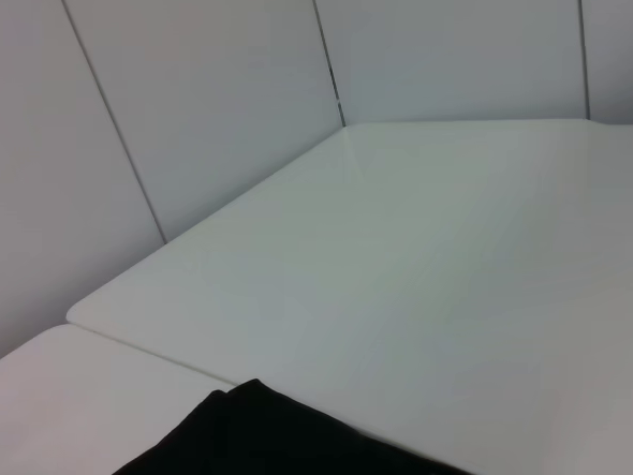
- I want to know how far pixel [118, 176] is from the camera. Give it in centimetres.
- ~84.0 cm
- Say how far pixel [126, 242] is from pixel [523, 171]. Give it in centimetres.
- ~51.3 cm
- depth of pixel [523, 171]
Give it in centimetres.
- ~77.8 cm
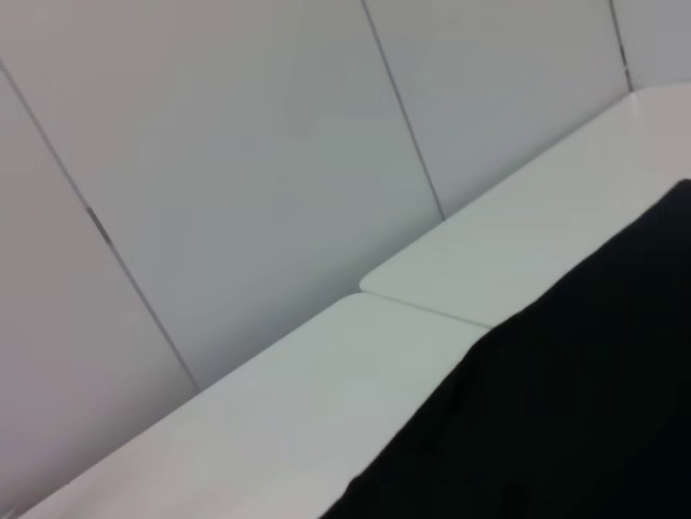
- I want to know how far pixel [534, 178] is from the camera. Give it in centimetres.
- ~88.0 cm
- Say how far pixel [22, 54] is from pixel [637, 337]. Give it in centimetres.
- ~61.8 cm
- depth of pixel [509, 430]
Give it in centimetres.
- ~45.8 cm
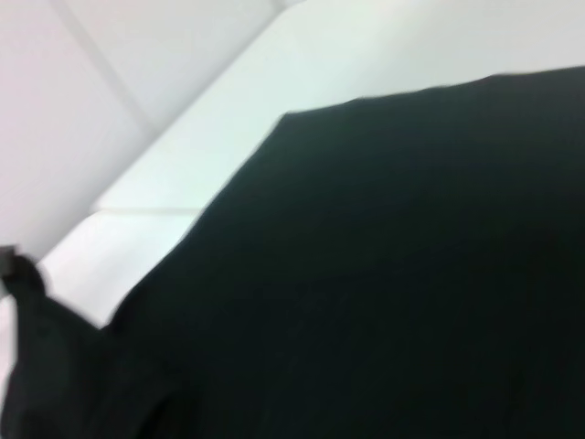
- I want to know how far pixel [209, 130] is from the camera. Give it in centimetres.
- ~85.6 cm
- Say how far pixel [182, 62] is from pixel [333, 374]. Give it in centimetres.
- ~78.9 cm
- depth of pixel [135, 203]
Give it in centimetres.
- ~78.7 cm
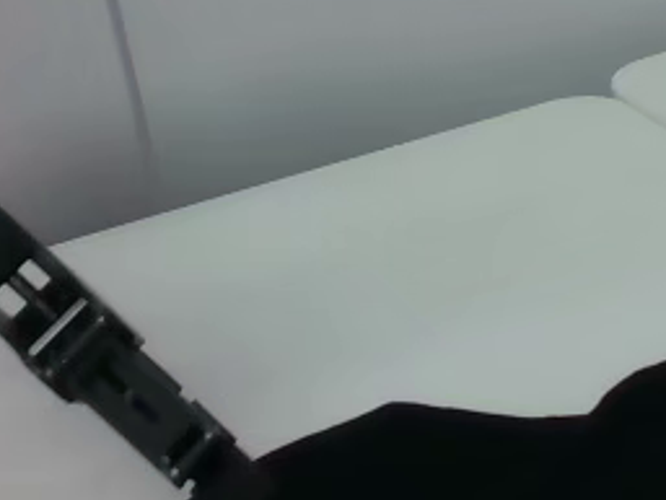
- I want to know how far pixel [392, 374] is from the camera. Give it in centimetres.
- ~56.3 cm
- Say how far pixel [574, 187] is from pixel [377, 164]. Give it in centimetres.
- ~10.1 cm
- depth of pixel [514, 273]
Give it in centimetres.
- ~61.3 cm
